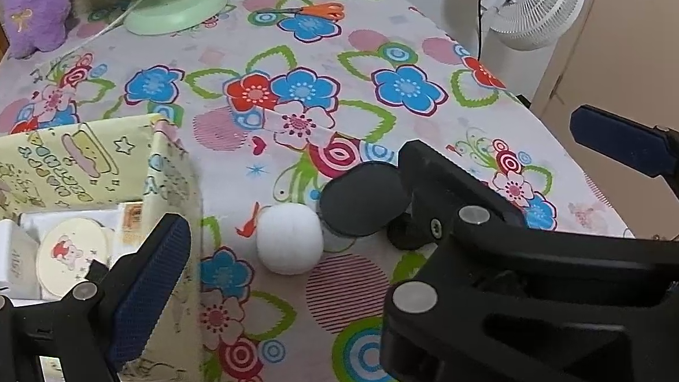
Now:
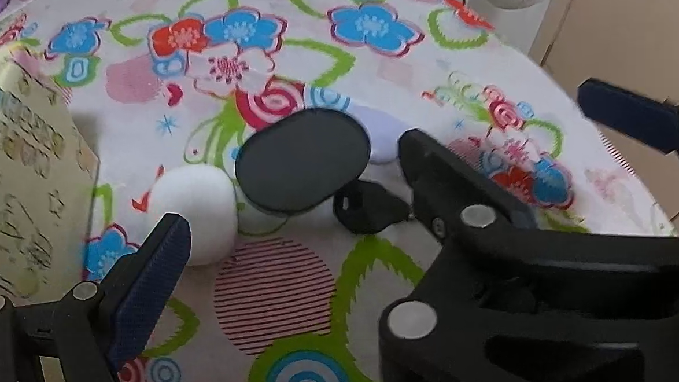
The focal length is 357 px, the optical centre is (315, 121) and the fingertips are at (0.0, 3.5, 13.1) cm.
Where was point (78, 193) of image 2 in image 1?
[194, 224]
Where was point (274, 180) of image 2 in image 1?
[346, 214]
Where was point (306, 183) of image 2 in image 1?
[369, 216]
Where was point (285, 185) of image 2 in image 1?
[354, 217]
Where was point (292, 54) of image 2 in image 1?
[347, 113]
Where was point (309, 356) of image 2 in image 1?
[373, 332]
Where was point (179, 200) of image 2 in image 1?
[281, 229]
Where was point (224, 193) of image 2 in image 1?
[314, 224]
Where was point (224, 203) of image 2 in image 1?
[313, 231]
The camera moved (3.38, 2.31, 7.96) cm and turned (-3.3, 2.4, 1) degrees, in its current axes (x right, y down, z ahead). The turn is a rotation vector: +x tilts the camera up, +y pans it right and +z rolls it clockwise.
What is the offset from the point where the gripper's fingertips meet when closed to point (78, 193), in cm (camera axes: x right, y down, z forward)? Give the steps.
Same point in image 1: (194, 224)
Lens distortion: too large to triangulate
Depth by eye ≈ 15.8 cm
Right of the camera ≈ -12.8 cm
Down from the camera ≈ 3.9 cm
Offset = (right, down, depth) - fingertips = (-12.8, 3.9, 15.8) - (0.0, 3.5, 13.1) = (-12.8, 0.4, 2.7) cm
Between the fingers? no
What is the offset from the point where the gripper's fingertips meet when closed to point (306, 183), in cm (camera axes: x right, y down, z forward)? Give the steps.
Same point in image 1: (369, 216)
Lens distortion: small
Without the rotation = (369, 216) rotated by (3.3, -2.4, -1) degrees = (355, 193)
Parallax in x = 355 - 306 = 49 px
Pixels from centre = 355 - 315 = 40 px
Depth = (focal length · move right - pixels from centre · move ahead) / parallax = (357 · 3.38 - 40 · 7.96) / 49 = (1206.66 - 318.4) / 49 = 888.26 / 49 = 18.1 cm
Right of the camera = (x - centre x) · depth / focal length = (306 - 315) · 18.1 / 357 = -0.5 cm
Down from the camera = (y - centre y) · depth / focal length = (183 - 121) · 18.1 / 357 = 3.1 cm
Offset = (right, down, depth) - fingertips = (-0.5, 3.1, 18.1) - (0.0, 3.5, 13.1) = (-0.5, -0.4, 5.0) cm
Between the fingers? no
